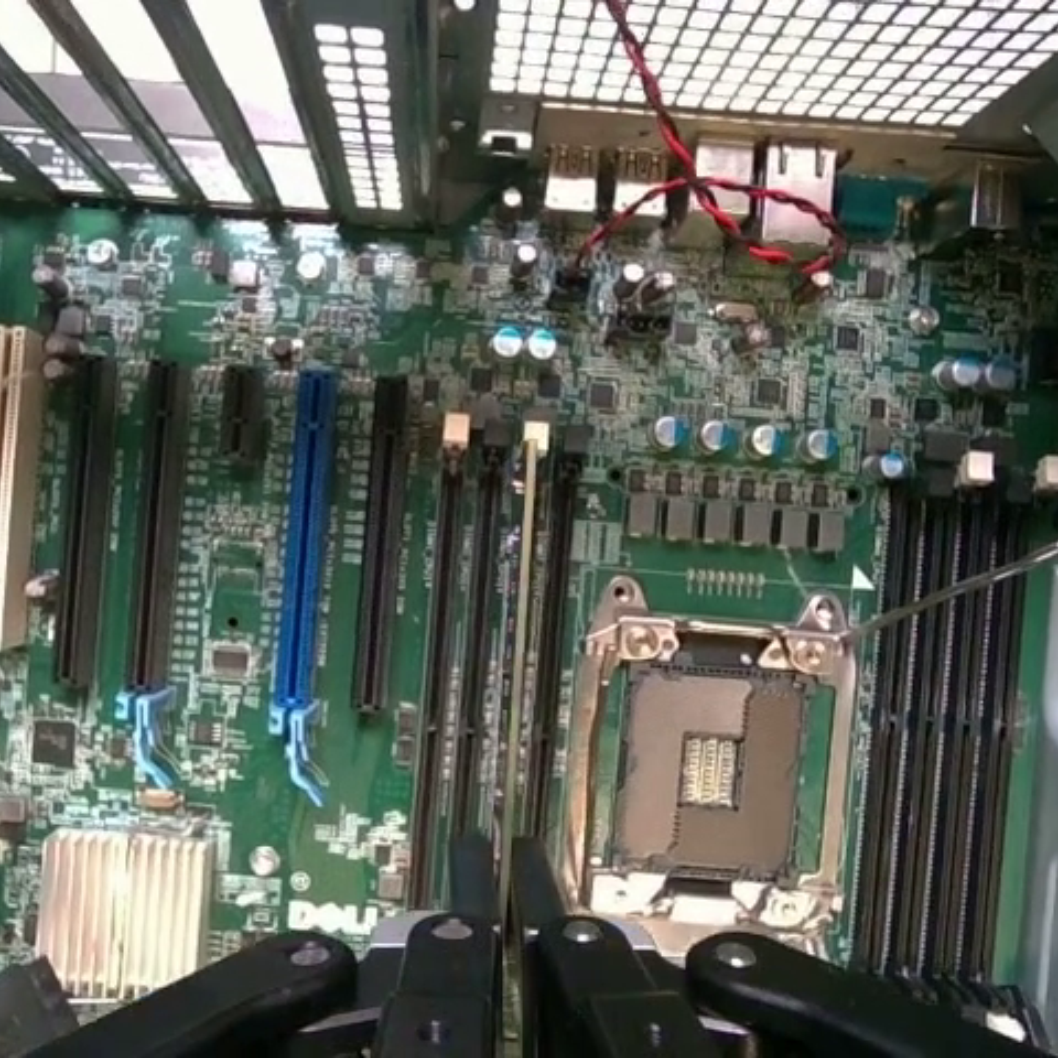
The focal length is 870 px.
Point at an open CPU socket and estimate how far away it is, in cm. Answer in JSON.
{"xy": [721, 752], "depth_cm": 24.0}
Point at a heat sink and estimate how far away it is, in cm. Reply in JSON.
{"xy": [124, 904], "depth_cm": 23.5}
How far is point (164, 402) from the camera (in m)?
0.232
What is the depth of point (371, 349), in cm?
24.1
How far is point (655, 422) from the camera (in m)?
0.233
